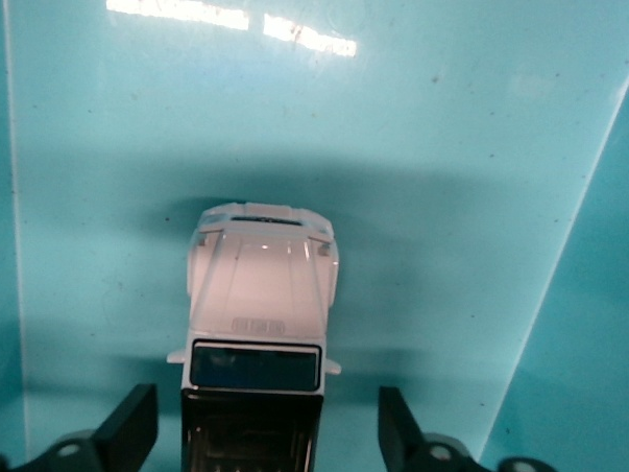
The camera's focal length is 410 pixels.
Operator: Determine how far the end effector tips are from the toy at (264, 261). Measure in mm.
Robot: Approximately 70mm.
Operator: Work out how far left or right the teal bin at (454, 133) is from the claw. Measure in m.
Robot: It's 0.069m right.
